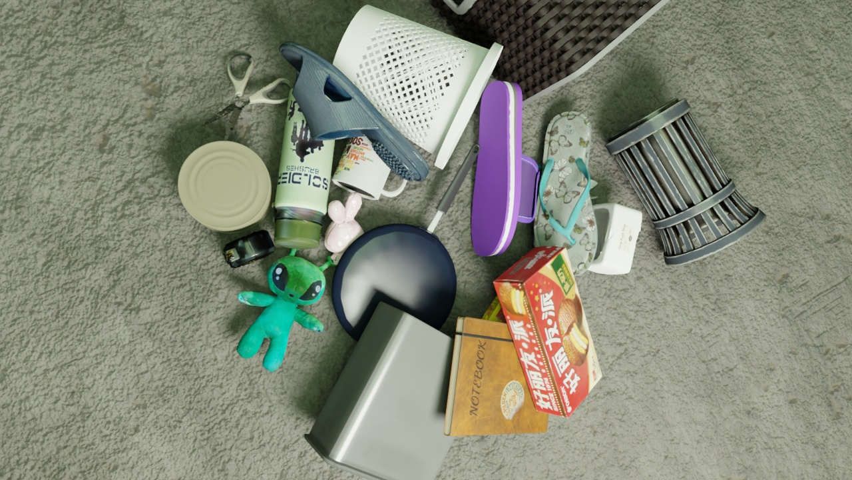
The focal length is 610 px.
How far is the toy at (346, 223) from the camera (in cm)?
91.8
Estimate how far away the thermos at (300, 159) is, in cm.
89.7
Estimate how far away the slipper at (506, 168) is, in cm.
94.8
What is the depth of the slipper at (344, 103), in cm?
83.3
